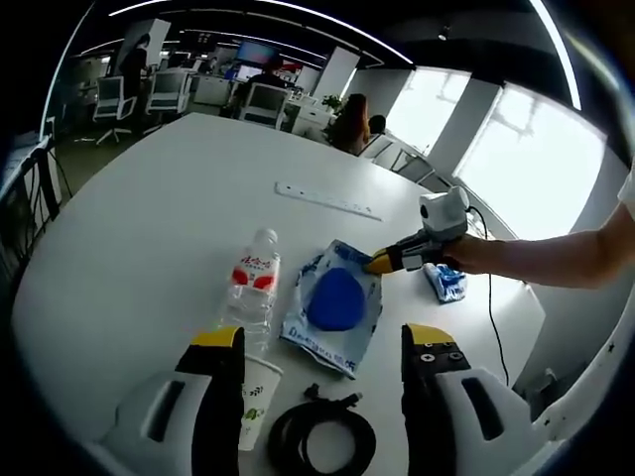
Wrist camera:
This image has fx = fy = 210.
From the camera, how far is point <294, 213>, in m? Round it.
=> Point <294, 213> is at a depth of 0.41 m.
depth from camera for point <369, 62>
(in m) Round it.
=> In this image, the depth of point <369, 62> is roughly 4.39 m.
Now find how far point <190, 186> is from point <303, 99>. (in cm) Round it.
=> distance from point <303, 99> to point <190, 186> is roughly 421 cm
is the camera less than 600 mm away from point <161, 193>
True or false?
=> true
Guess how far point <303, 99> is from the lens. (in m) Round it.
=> Point <303, 99> has a depth from the camera of 3.59 m.
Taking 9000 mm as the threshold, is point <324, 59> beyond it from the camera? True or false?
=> false
